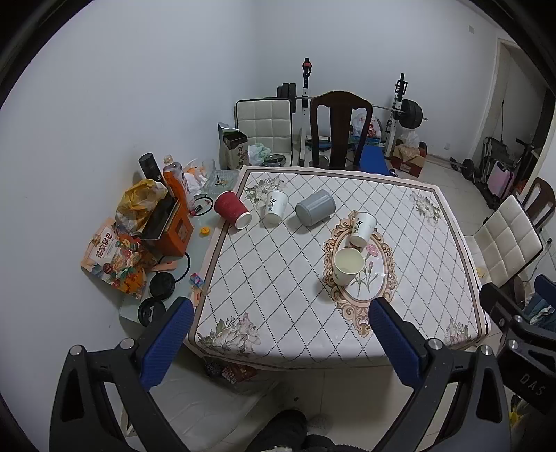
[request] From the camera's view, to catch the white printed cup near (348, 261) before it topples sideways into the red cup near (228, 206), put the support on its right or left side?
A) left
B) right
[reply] A
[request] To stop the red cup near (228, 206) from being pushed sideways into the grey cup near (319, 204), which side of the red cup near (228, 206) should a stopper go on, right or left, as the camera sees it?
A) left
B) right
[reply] B
